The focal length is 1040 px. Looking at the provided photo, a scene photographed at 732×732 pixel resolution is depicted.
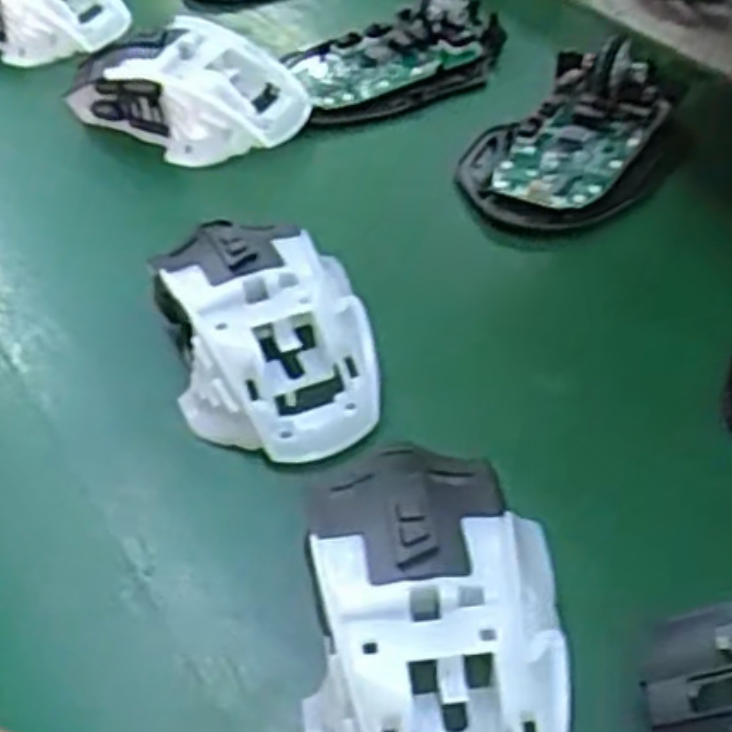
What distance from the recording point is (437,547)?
10.19 inches

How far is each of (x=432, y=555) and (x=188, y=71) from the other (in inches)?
10.71

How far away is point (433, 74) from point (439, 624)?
30.2 centimetres

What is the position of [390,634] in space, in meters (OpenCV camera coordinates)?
(0.006, 0.065, 0.248)

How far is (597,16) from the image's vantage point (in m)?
0.529

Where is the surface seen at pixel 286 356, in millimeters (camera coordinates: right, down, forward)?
(-26, -3, 342)

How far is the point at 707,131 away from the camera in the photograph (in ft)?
1.447

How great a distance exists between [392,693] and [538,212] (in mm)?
220

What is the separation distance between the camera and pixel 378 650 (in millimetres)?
246

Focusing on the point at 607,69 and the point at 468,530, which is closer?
the point at 468,530

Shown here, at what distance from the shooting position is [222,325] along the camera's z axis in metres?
0.332

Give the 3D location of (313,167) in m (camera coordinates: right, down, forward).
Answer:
(-0.023, -0.085, 0.457)

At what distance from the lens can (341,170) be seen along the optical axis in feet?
1.494

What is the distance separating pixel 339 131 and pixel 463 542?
251mm

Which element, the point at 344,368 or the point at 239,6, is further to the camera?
the point at 239,6

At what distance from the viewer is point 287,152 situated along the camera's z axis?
45.3cm

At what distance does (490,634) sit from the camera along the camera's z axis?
248mm

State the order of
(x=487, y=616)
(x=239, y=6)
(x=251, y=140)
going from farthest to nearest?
(x=239, y=6)
(x=251, y=140)
(x=487, y=616)

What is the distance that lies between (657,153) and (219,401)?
0.213m

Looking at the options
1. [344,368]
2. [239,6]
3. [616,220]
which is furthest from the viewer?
[239,6]

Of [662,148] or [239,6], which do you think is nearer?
[662,148]

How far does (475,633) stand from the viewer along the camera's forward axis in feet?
0.813

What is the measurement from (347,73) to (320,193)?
6.6cm
